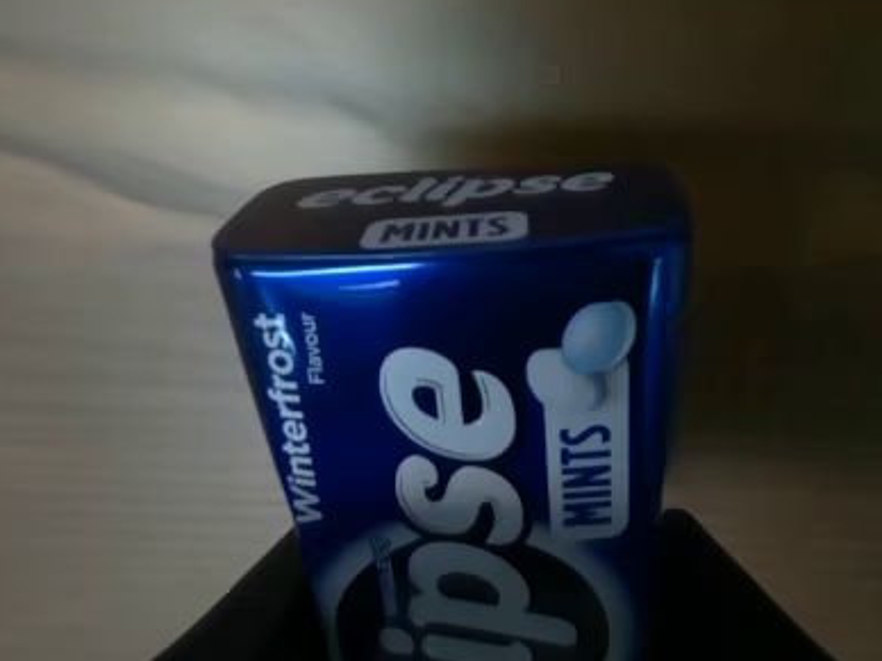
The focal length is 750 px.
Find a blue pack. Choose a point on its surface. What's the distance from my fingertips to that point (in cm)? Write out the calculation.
Where the fingertips would meet: at (518, 510), depth: about 9.9 cm
Blue pack: at (458, 298), depth: about 5.6 cm
Ahead = object depth - fingertip depth = 5.6 - 9.9 = -4.3 cm
Right of the fingertips: about -0.5 cm
Down from the fingertips: about -2.9 cm
Distance = sqrt(ahead^2 + right^2 + down^2) = sqrt((-4.3)^2 + (-0.5)^2 + (-2.9)^2) = 5.2 cm
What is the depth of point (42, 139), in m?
0.110
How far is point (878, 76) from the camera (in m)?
0.104
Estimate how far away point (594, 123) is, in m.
0.107
